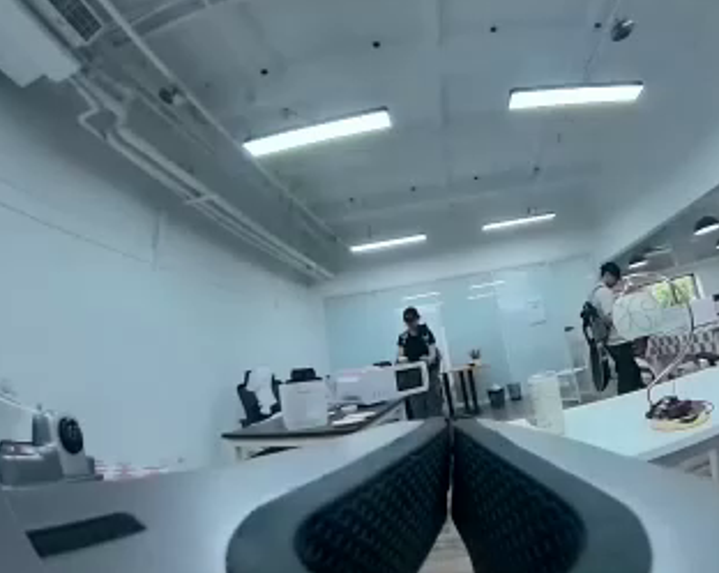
Can you estimate how far the spot at pixel [561, 327] is from the spot at pixel [275, 208]? (Unit: m) Answer: 4.6m.
Depth of the spot at pixel [298, 93] from the viewer? (Unit: m) Answer: 3.1m.
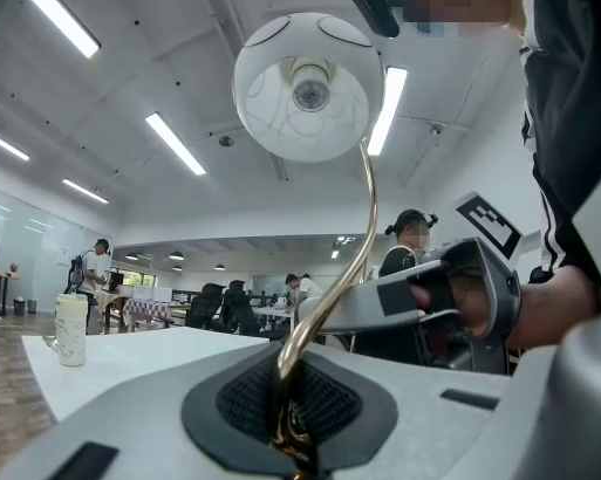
Can you estimate how far the spot at pixel [212, 190] is from the spot at pixel [171, 206]? (Unit: m) Answer: 1.2m.
Depth of the spot at pixel [236, 323] from the viewer? (Unit: m) Answer: 2.4m.
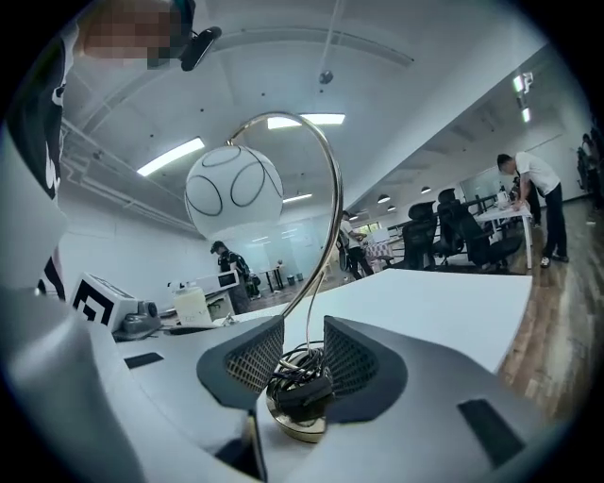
Can you estimate how far the spot at pixel [178, 286] is from the spot at pixel [304, 250]? (Unit: m) Answer: 3.9m.
Depth of the spot at pixel [311, 180] from the viewer? (Unit: m) Answer: 5.1m.
